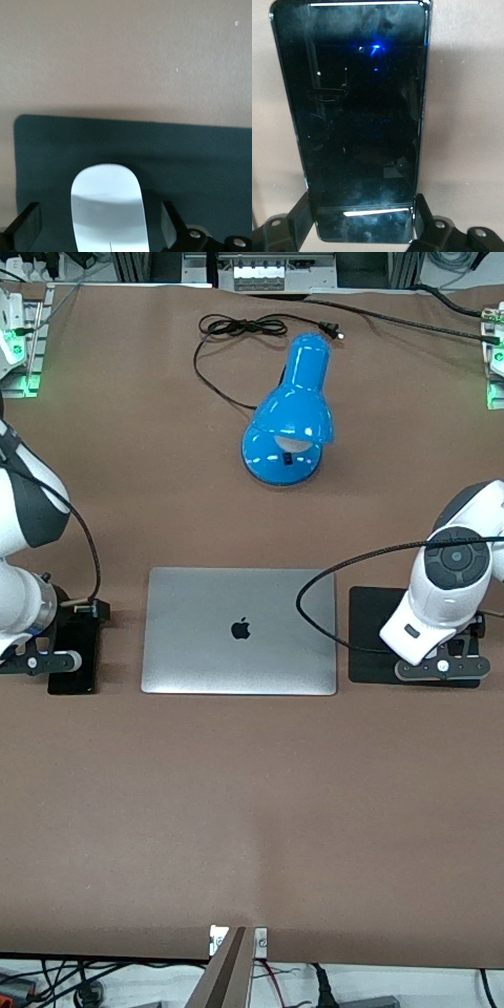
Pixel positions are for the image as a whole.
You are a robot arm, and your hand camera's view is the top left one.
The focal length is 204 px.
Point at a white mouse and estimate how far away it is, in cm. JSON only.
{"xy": [109, 210], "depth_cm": 15.7}
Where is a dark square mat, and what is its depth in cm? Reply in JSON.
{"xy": [208, 158], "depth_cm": 16.0}
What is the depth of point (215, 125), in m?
0.155
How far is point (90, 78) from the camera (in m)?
0.161
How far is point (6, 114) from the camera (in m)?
0.176
